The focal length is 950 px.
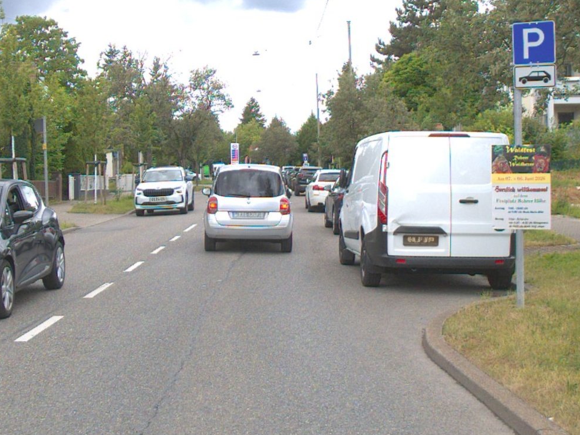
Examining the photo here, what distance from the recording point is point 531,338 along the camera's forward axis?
8.25m

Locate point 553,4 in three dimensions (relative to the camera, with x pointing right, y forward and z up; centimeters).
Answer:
(324, 1183, 251)

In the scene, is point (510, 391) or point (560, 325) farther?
point (560, 325)

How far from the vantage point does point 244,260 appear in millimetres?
16252

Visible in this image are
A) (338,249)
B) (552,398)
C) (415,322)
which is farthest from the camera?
(338,249)

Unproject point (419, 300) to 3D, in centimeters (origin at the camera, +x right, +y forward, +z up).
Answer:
(153, 1146, -94)

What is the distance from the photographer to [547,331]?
28.7ft

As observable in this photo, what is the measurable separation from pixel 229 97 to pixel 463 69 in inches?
2089

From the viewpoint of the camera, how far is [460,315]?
9692 millimetres

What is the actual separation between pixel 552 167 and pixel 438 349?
3540cm

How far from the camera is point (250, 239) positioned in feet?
55.3

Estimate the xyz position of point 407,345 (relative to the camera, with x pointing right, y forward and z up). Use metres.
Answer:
(1.03, 8.54, -1.07)

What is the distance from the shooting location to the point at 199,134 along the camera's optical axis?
233ft

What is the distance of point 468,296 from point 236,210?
5.96m

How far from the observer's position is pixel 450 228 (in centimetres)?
1199

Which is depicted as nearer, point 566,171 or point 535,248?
point 535,248

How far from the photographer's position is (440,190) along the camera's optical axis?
11948 millimetres

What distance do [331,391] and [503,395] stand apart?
119 cm

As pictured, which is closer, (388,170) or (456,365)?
(456,365)

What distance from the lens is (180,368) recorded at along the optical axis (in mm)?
7436

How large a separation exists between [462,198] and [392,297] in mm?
1490

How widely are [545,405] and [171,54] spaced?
163 feet

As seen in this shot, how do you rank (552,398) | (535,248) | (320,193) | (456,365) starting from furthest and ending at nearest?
(320,193), (535,248), (456,365), (552,398)
